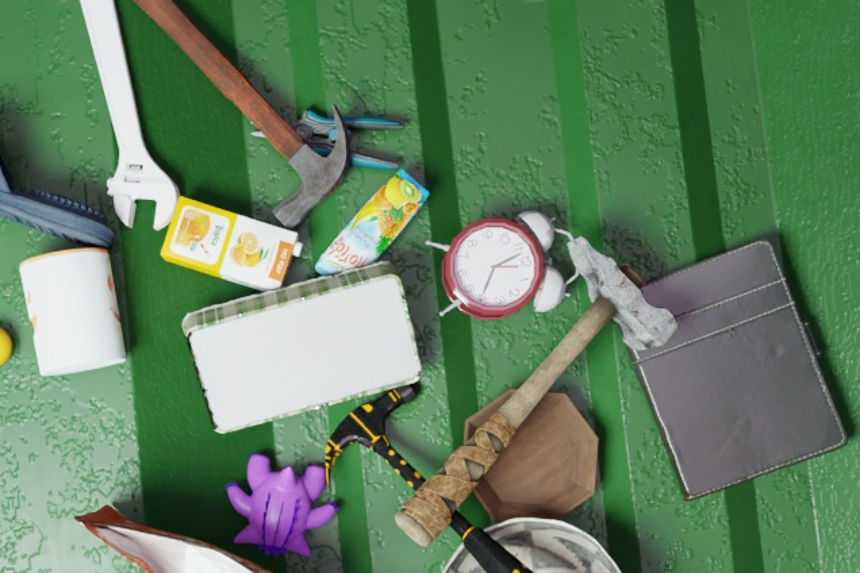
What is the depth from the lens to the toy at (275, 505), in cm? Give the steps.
Edge pixels: (231, 505), (338, 506)
Actual size across the line of sight ~ 9.9 cm
Size in the image = sqrt((338 - 231)**2 + (506 - 505)**2) = 107 px
Focal length ~ 1240 px
Depth = focal length * actual size / size in the image = 1240 * 9.9 / 107 = 114.7 cm
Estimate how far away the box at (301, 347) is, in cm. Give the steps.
Edge pixels: (197, 375), (411, 319)
Actual size across the line of sight ~ 20.3 cm
Size in the image = sqrt((411 - 197)**2 + (375 - 319)**2) = 221 px
Depth = focal length * actual size / size in the image = 1240 * 20.3 / 221 = 113.9 cm
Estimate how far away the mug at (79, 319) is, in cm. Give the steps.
Edge pixels: (61, 249), (84, 371)
Actual size across the line of sight ~ 11.5 cm
Size in the image = sqrt((84 - 61)**2 + (371 - 249)**2) = 124 px
Depth = focal length * actual size / size in the image = 1240 * 11.5 / 124 = 115.0 cm
